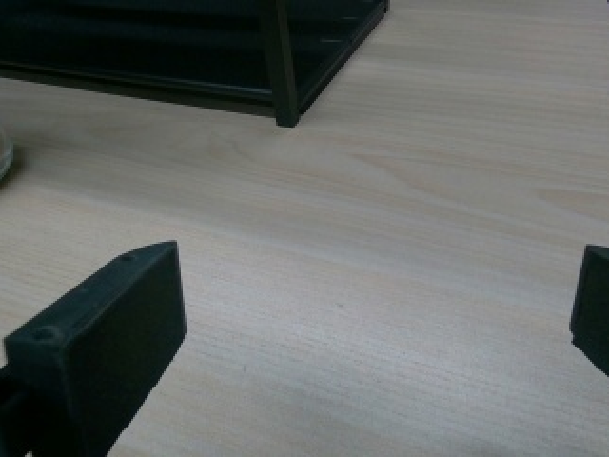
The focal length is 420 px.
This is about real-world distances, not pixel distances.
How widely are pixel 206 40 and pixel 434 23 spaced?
261 millimetres

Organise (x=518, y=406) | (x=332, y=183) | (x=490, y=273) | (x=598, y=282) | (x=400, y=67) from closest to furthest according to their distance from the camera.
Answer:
1. (x=598, y=282)
2. (x=518, y=406)
3. (x=490, y=273)
4. (x=332, y=183)
5. (x=400, y=67)

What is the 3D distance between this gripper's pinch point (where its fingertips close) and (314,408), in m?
0.10

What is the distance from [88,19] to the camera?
49.5 centimetres

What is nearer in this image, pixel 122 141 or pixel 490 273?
pixel 490 273

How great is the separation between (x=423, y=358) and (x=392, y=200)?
0.11 metres

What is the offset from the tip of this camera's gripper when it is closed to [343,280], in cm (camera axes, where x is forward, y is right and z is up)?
(11.4, 0.3, -2.2)

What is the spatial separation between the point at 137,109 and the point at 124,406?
1.172ft

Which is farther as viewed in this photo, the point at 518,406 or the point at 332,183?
the point at 332,183

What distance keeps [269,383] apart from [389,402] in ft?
0.18

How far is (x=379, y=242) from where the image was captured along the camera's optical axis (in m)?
0.24

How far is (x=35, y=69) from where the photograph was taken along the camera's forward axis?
1.373 ft

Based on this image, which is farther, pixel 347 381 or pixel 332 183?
pixel 332 183

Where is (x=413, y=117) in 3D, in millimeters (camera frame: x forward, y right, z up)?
(335, 91, 92)

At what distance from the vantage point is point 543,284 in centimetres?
20.8

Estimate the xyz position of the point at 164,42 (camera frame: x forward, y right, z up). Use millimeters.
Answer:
(424, -138, 185)

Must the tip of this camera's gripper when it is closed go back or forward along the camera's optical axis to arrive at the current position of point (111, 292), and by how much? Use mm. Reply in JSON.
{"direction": "back", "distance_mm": 41}

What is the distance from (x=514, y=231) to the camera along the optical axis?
237mm

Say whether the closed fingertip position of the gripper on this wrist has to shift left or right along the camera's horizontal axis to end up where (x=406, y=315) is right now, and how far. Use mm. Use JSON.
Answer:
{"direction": "right", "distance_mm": 33}

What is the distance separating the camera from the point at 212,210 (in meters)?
0.28

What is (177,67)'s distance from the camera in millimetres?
379

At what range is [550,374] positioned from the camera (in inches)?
6.87

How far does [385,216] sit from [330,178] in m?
0.05

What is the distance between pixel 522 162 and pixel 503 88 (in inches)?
4.29

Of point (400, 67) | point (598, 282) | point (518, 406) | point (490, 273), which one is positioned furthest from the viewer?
point (400, 67)

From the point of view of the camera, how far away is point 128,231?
269mm

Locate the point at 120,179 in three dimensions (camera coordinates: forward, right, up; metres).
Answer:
(0.309, -0.131, 0.035)
